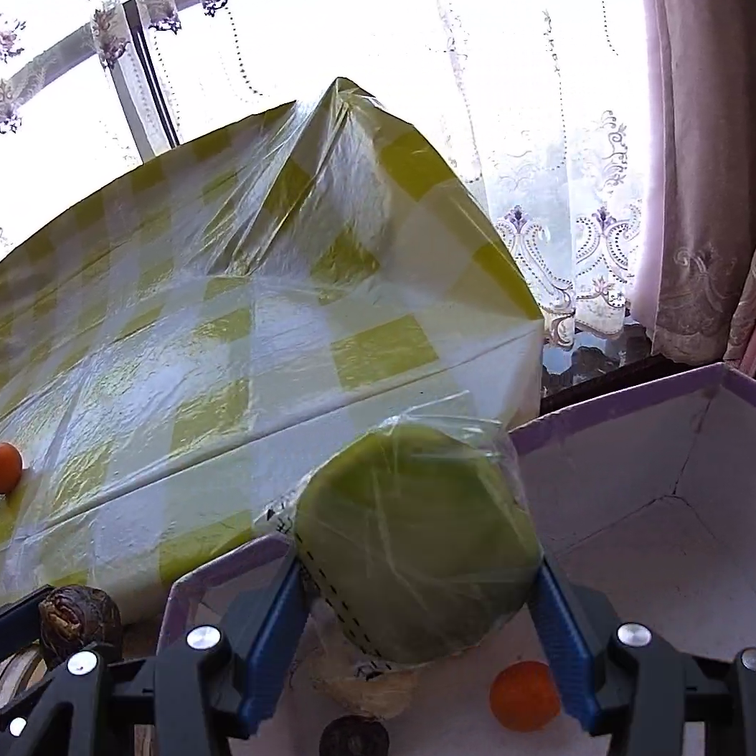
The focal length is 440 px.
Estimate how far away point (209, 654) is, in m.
0.069
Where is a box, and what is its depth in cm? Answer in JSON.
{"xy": [746, 602], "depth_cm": 20.9}
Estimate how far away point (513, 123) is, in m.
0.674
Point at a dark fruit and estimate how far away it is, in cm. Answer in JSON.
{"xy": [355, 749], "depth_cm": 18.7}
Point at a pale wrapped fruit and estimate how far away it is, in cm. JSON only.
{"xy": [362, 688], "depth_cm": 20.5}
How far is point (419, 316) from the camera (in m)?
0.273
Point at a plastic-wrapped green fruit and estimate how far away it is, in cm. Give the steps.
Location: (423, 537)
Edge pixels: (312, 581), (520, 499)
Size in the image = sqrt((520 - 312)^2 + (581 - 499)^2) = 224 px
Actual size ≈ 5.4 cm
Depth = focal length * actual size / size in the image = 440 * 5.4 / 224 = 10.6 cm
